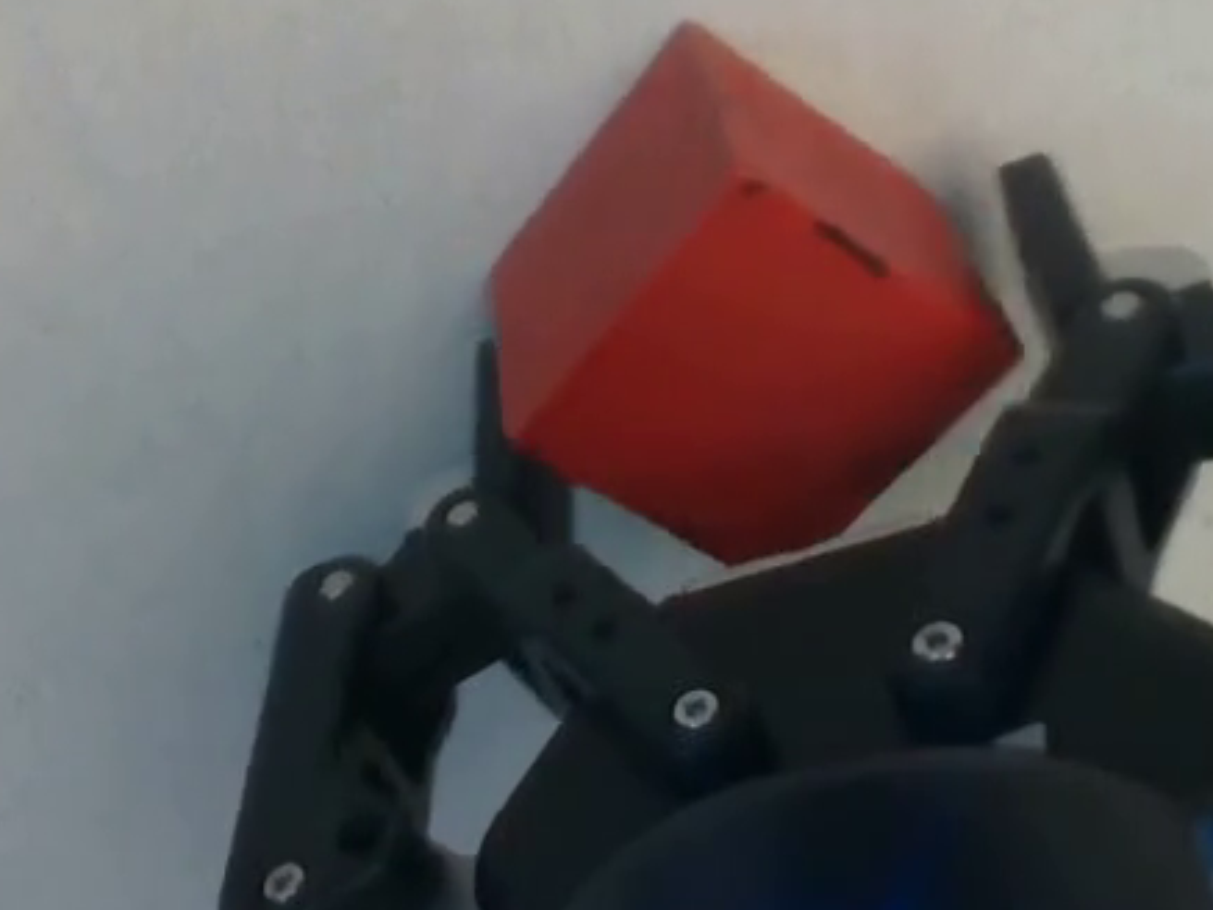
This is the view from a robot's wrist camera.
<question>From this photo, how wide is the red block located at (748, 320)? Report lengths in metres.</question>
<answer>Approximately 0.066 metres.</answer>
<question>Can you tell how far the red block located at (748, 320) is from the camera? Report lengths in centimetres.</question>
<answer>About 20.9 centimetres from the camera.</answer>
